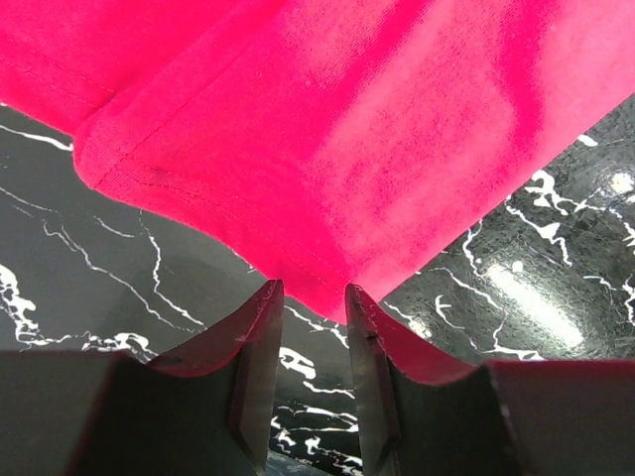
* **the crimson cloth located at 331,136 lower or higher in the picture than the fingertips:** Higher.
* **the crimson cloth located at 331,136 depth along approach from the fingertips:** 30 mm.
